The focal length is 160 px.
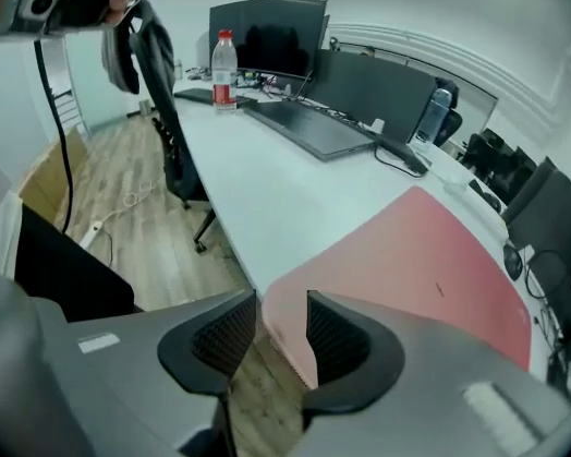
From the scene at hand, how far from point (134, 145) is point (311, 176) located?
2.561 metres

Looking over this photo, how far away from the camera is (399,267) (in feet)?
0.569

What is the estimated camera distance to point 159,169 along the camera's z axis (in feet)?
4.211

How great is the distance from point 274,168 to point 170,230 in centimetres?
103.1

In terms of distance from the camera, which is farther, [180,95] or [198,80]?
[198,80]

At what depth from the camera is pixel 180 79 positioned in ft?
3.022

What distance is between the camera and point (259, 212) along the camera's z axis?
0.631 feet

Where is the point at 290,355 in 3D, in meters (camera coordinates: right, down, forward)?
(0.004, 0.098, 0.112)

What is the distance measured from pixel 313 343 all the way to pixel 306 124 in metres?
0.424

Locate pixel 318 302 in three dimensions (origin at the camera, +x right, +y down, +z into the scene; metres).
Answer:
(0.020, 0.045, 0.095)

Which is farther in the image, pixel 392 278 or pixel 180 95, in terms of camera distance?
pixel 180 95

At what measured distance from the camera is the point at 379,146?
0.406 m

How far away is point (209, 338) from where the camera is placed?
0.065 meters

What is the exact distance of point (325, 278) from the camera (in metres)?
0.155

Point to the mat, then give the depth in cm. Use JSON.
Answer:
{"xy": [421, 264], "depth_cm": 18.0}

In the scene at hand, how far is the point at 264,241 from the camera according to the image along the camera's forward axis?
16.9 cm

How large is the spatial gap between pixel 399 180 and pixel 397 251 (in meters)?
0.202

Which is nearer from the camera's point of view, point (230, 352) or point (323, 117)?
point (230, 352)
